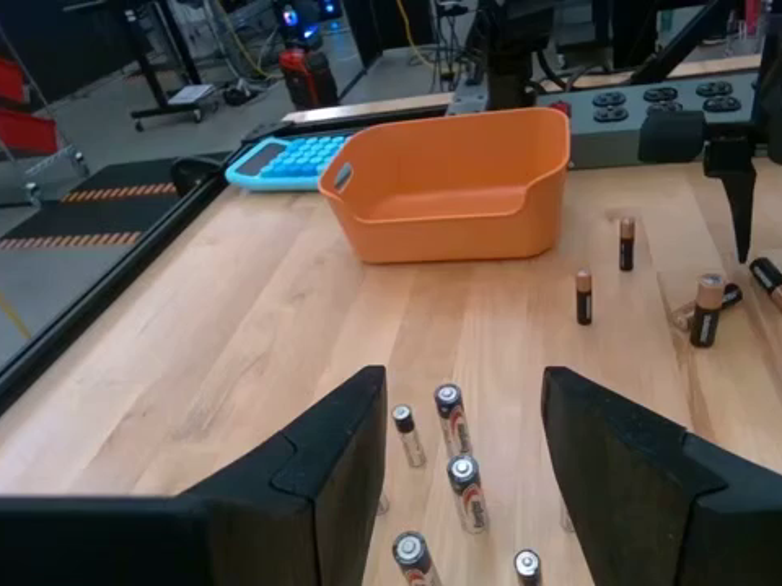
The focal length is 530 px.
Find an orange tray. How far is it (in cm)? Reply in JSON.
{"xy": [442, 186], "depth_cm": 53.7}
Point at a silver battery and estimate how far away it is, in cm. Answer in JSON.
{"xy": [401, 412], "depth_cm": 28.1}
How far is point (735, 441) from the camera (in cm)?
27.8
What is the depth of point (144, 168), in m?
3.295
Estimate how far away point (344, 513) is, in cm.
7.0
